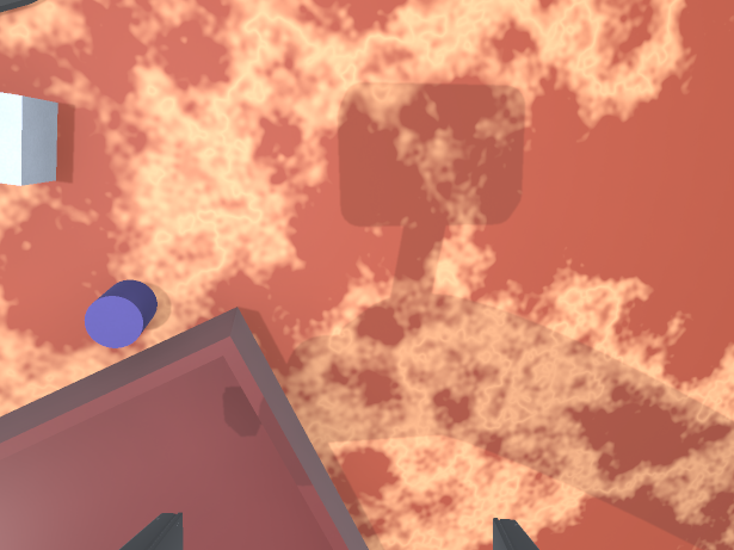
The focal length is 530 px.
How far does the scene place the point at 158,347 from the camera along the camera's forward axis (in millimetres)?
193

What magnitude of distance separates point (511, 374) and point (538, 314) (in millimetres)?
28

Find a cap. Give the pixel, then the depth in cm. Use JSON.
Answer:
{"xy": [121, 314], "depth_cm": 17.2}

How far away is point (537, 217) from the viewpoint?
0.694 feet

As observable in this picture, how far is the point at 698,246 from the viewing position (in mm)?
227

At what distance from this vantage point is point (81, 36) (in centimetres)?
17.2

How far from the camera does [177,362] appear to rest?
0.552ft

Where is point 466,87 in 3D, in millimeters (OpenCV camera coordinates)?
(36, -69, 195)

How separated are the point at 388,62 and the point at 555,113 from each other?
0.221 feet

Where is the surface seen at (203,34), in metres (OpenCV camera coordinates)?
(-0.054, -0.080, 0.177)

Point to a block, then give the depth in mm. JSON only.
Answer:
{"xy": [20, 138], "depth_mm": 153}

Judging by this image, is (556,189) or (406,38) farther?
(556,189)

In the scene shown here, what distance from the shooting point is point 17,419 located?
0.599ft

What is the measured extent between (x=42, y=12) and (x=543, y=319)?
211 mm

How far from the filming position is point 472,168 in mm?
203

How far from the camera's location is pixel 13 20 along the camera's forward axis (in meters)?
0.168

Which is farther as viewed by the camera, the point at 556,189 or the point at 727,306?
the point at 727,306

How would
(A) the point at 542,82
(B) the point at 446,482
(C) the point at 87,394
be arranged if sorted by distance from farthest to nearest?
(B) the point at 446,482 > (A) the point at 542,82 > (C) the point at 87,394

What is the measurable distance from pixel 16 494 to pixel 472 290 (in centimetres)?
19.2
